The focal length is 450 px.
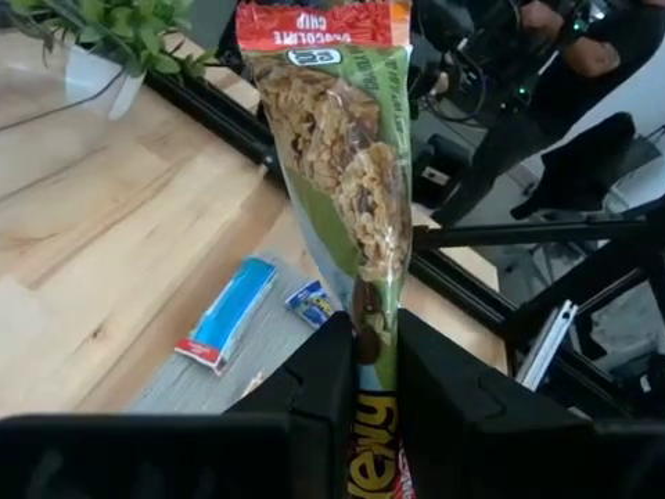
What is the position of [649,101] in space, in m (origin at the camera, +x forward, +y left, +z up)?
(3.823, -2.717, 1.267)

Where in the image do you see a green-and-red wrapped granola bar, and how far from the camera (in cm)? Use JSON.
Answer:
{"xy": [344, 165], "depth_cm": 9.5}

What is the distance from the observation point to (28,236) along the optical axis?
34.7cm

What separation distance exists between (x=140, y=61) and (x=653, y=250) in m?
0.593

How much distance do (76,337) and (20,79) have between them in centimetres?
30.1

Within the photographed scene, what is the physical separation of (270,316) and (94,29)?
305 millimetres

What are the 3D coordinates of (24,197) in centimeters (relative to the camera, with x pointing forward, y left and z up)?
(36.7, 25.4, 4.3)

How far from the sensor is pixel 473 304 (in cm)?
63.9

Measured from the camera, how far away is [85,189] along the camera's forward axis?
40.9cm

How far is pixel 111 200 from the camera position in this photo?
16.47 inches

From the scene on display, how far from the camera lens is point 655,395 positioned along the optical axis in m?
0.661

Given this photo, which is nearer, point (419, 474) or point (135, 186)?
point (419, 474)

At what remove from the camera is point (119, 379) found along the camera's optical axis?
313 mm

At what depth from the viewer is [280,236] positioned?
52.0 cm

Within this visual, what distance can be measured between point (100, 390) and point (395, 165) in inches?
11.33

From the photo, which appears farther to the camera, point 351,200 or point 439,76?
point 439,76

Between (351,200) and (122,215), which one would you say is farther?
(122,215)

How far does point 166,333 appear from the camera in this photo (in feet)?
1.172
